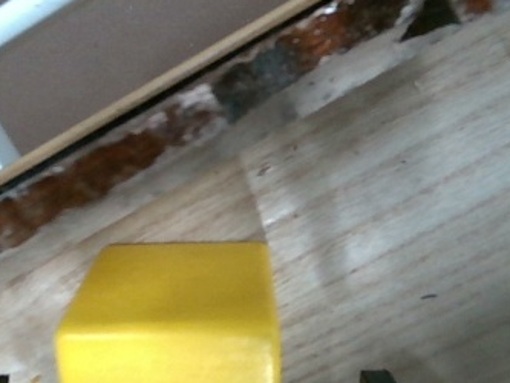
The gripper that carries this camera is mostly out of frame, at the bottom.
I need to point straight at the yellow block seen at (x=169, y=331). How much left/right, how much up/down? I need it in m.
Answer:
Left: 0.002 metres, up: 0.028 metres
The yellow block seen at (x=169, y=331) is how far from the camera? I need it in m.
Answer:
Approx. 0.127 metres
